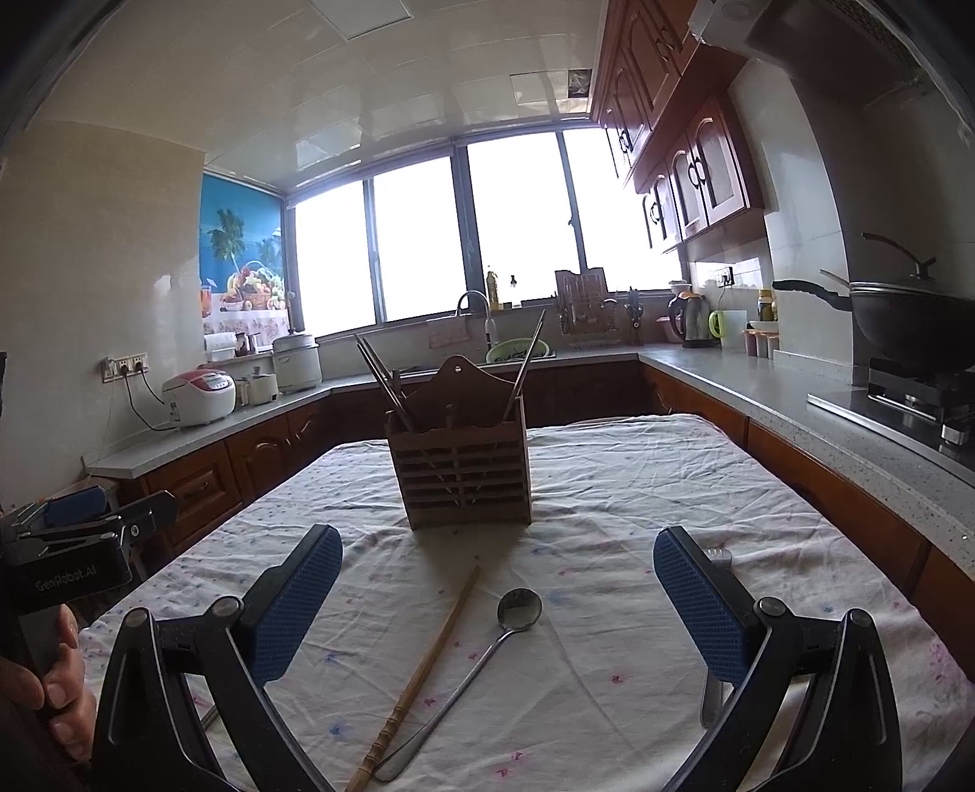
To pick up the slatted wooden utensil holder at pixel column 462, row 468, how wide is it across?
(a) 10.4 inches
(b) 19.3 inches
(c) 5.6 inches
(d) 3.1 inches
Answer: (c)
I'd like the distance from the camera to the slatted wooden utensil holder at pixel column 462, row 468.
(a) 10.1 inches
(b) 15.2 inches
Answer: (b)
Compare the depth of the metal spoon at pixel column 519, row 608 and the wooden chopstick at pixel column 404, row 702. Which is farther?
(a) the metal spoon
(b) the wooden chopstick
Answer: (a)
